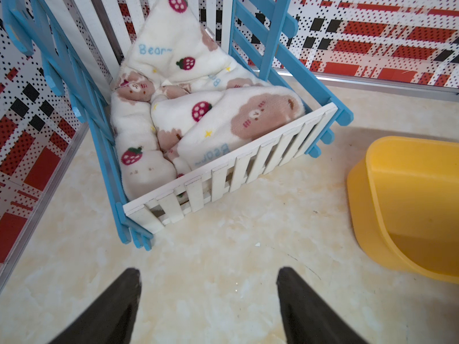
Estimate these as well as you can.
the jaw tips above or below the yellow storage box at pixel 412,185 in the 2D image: Below.
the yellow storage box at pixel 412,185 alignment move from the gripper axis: Right 32 centimeters, then down 7 centimeters.
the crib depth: 21 centimeters.
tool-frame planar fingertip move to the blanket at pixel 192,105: Left 2 centimeters, then up 4 centimeters.
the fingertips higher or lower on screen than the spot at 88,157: Lower.
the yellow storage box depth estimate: 30 centimeters.
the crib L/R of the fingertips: Left.
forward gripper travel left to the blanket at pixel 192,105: 23 centimeters.
